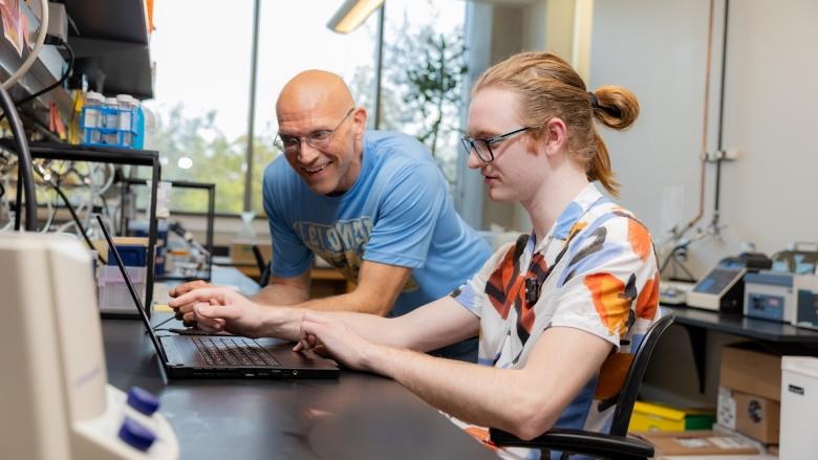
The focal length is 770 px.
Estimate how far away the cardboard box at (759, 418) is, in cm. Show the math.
Endpoints: (734, 392), (778, 444)
True size: about 26.9 cm
Size in the image = sqrt((778 - 734)^2 + (444 - 392)^2) = 68 px
Depth = focal length * true size / size in the image = 770 * 26.9 / 68 = 304.6 cm
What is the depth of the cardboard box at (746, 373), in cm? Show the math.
Endpoints: (720, 365), (781, 379)
True size: about 25.7 cm
Size in the image = sqrt((781 - 720)^2 + (379 - 365)^2) = 63 px
Depth = focal length * true size / size in the image = 770 * 25.7 / 63 = 314.1 cm
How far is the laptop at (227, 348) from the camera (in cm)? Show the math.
Endpoints: (96, 216), (339, 371)
True size: about 41.8 cm
Size in the image = sqrt((339 - 96)^2 + (371 - 216)^2) = 288 px
Depth = focal length * true size / size in the image = 770 * 41.8 / 288 = 111.8 cm
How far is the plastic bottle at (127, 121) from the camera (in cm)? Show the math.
Endpoints: (126, 94), (131, 148)
True size: about 13.9 cm
Size in the image = sqrt((131 - 126)^2 + (148 - 94)^2) = 54 px
Depth = focal length * true size / size in the image = 770 * 13.9 / 54 = 198.2 cm
